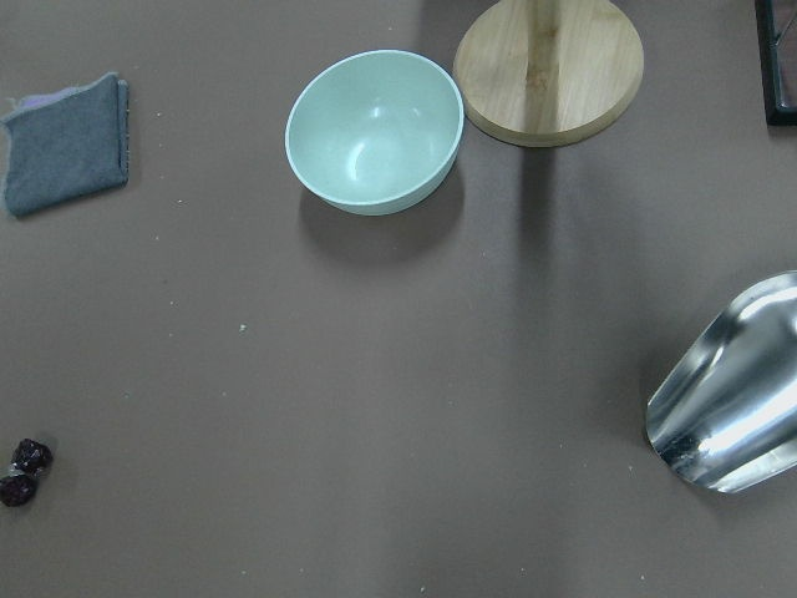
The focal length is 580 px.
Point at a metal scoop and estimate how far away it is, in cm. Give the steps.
Location: (724, 410)
Edge pixels: (721, 312), (721, 491)
Size in pixels = 491 - 312 = 179 px
Real size ~ 10.6 cm
Depth = focal length * real size / size in pixels = 580 * 10.6 / 179 = 34.3 cm
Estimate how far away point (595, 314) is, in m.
0.399
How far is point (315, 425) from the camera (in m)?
0.414
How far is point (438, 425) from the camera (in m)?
0.396
